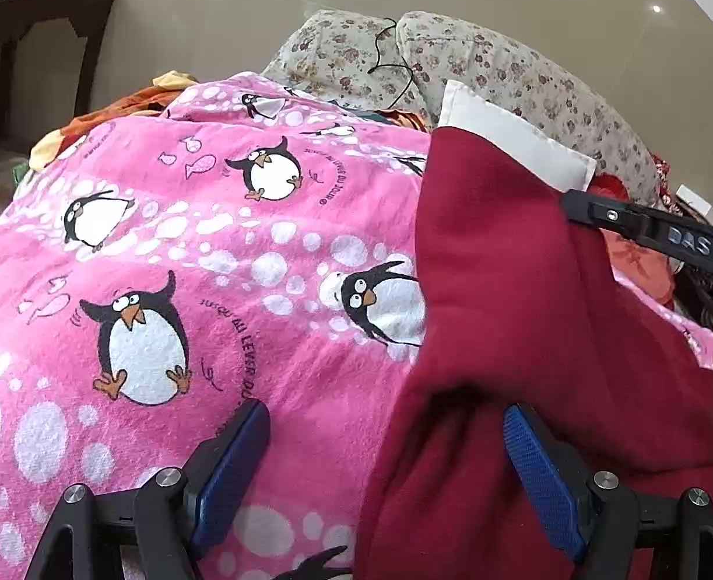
- distance camera to the spot at pixel (x=352, y=266): 18.0 centimetres
- the spot at pixel (x=354, y=479) distance to camera: 11.2 centimetres
- the spot at pixel (x=136, y=70) depth value: 101.2 centimetres
- the spot at pixel (x=634, y=87) depth value: 84.6 centimetres
- range to the spot at pixel (x=602, y=44): 78.7 centimetres
- distance between the spot at pixel (x=614, y=77) and the spot at pixel (x=544, y=283): 130.4 centimetres
- distance from camera to the spot at pixel (x=544, y=283): 14.2 centimetres
